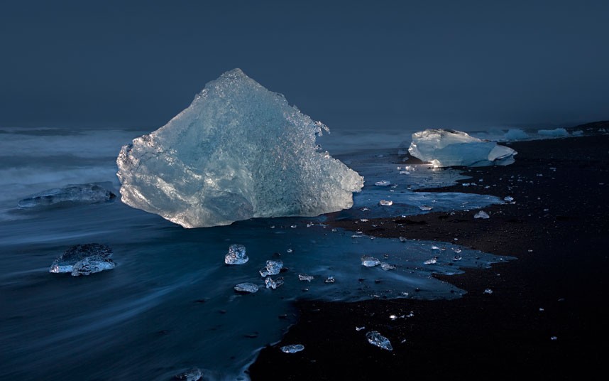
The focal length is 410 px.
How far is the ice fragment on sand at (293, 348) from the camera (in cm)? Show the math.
Edges: (280, 349), (304, 348)
True size ≈ 10.9 cm
Apparent size = √((304 − 280)² + (349 − 348)²) = 24 px
Depth = focal length × true size / apparent size = 410 × 10.9 / 24 = 186.2 cm
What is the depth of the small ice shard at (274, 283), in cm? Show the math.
Edges: (264, 281), (283, 283)
True size ≈ 12.2 cm
Apparent size = √((283 − 264)² + (283 − 281)²) = 19 px
Depth = focal length × true size / apparent size = 410 × 12.2 / 19 = 263.3 cm
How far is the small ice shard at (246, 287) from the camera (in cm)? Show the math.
Edges: (234, 287), (259, 288)
True size ≈ 15.4 cm
Apparent size = √((259 − 234)² + (288 − 287)²) = 25 px
Depth = focal length × true size / apparent size = 410 × 15.4 / 25 = 252.6 cm
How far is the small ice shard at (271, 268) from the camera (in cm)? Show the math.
Edges: (259, 271), (283, 266)
True size ≈ 16.8 cm
Apparent size = √((283 − 259)² + (271 − 266)²) = 25 px
Depth = focal length × true size / apparent size = 410 × 16.8 / 25 = 275.5 cm
